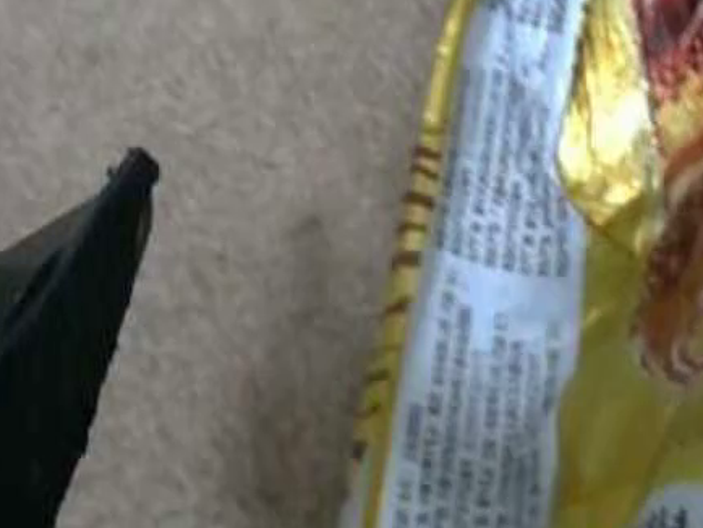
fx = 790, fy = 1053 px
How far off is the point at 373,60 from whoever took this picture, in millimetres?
around 150 mm
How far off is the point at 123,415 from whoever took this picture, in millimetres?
around 138 mm
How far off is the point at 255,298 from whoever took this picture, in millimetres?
around 140 mm
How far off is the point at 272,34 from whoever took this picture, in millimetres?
around 155 mm
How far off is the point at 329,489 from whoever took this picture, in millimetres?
around 132 mm
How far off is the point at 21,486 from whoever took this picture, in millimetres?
around 92 mm
